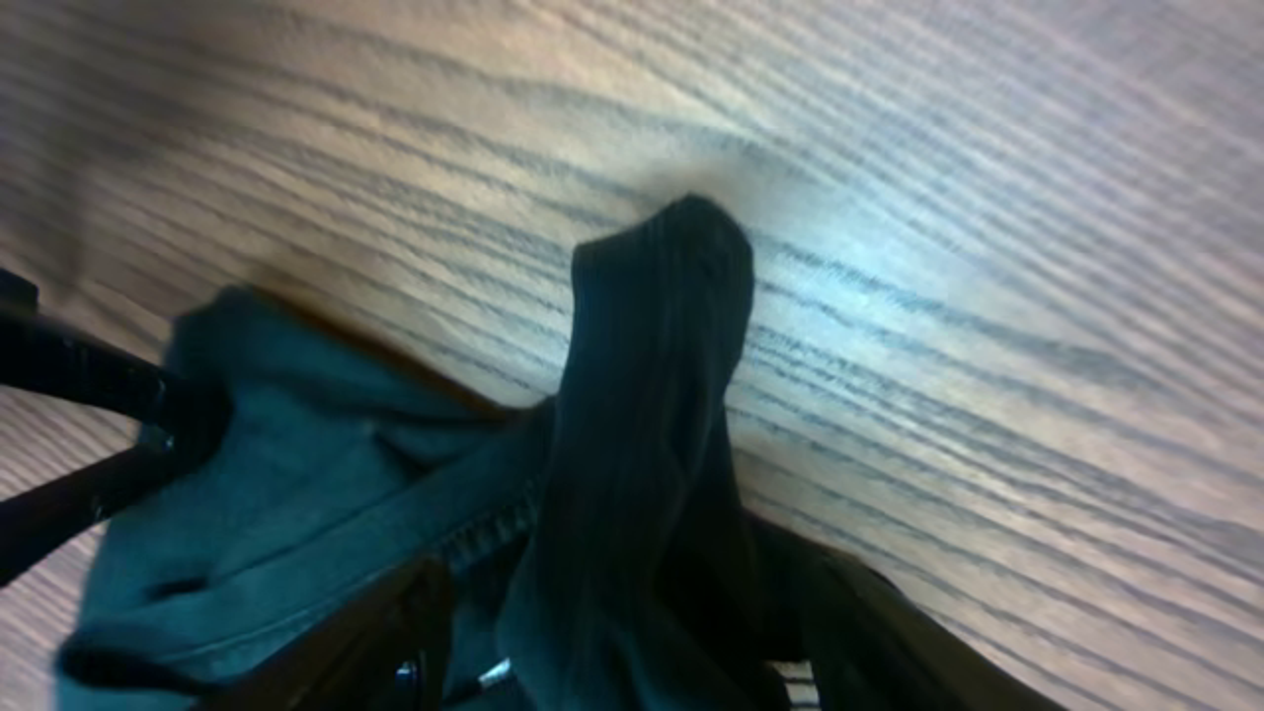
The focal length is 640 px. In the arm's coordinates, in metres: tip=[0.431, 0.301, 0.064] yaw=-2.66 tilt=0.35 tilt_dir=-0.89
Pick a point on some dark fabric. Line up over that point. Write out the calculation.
Dark fabric: pixel (638, 593)
Going straight down, the gripper lands at: (642, 489)
Offset right in the picture ~ 0.000 m
Offset up in the picture ~ -0.022 m
Picture right, in the arm's axes = (cos(yaw), sin(yaw)) = (cos(-2.66), sin(-2.66)) = (-0.886, -0.463)
Picture up, in the arm's axes = (-sin(yaw), cos(yaw)) = (0.463, -0.886)
Move = offset right * picture right + offset up * picture up = 0.000 * (-0.886, -0.463) + (-0.022) * (0.463, -0.886) = (-0.010, 0.019) m
Goal = tip + move = (0.431, 0.301) + (-0.010, 0.019) = (0.421, 0.320) m
Distance to move = sqrt((-0.010)**2 + 0.019**2) = 0.021 m
Lined up to begin with (within 0.02 m)? 0.021 >= 0.02, so no
